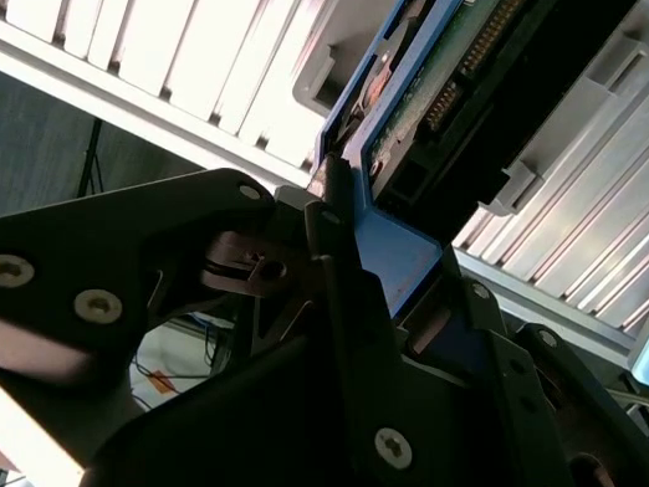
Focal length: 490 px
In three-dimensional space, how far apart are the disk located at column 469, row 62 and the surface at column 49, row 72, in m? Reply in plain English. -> The real-world distance between the disk located at column 469, row 62 and the surface at column 49, row 72 is approximately 0.358 m.
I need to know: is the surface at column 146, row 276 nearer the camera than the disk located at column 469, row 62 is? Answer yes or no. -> Yes
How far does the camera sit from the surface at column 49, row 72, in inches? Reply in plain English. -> The estimated depth of the surface at column 49, row 72 from the camera is 14.5 in.
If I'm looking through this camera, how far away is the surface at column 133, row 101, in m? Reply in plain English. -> From the viewpoint of this photo, the surface at column 133, row 101 is 0.379 m away.
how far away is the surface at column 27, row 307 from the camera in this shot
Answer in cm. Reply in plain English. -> The surface at column 27, row 307 sits 6.5 cm from the camera.
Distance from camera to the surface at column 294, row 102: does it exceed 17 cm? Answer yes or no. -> Yes
